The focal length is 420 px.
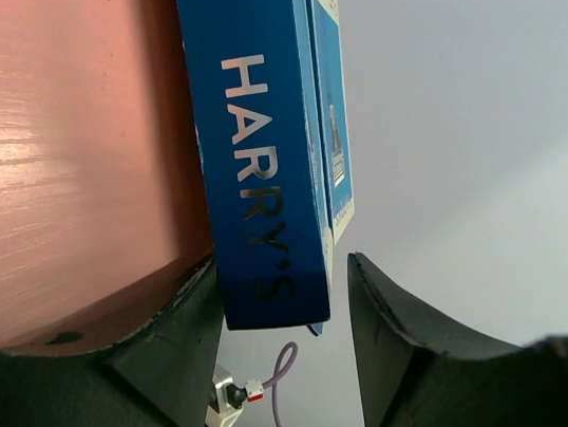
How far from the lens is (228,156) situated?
121mm

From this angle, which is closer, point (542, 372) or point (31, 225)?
point (542, 372)

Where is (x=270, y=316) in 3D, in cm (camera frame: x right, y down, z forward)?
(-0.4, 3.2, 12.9)

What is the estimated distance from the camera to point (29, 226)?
0.087 m

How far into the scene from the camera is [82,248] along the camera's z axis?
0.328 ft

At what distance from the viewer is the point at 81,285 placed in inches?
3.89

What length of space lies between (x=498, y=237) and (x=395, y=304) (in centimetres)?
70.7

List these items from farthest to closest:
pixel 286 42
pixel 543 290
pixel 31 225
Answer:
pixel 543 290 → pixel 286 42 → pixel 31 225

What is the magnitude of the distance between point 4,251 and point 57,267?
1.2 cm

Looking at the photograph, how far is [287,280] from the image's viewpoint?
0.126m

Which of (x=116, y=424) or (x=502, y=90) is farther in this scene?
(x=502, y=90)

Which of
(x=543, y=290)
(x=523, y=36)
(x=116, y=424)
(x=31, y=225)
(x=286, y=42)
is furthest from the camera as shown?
(x=543, y=290)

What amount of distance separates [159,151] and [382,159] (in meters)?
0.631

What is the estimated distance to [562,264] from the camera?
27.23 inches

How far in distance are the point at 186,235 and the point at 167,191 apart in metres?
0.018

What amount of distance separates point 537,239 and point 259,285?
72.0 centimetres

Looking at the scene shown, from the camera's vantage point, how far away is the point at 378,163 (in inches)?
28.62

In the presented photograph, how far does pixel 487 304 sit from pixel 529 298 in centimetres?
7.2

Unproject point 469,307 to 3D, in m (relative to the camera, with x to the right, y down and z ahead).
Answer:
(0.341, 0.172, 0.748)

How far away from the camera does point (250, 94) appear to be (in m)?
0.118

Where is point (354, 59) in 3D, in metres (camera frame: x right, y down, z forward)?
(0.119, -0.260, 0.695)

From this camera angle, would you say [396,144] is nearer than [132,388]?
No

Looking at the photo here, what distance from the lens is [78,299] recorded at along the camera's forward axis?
0.098 meters
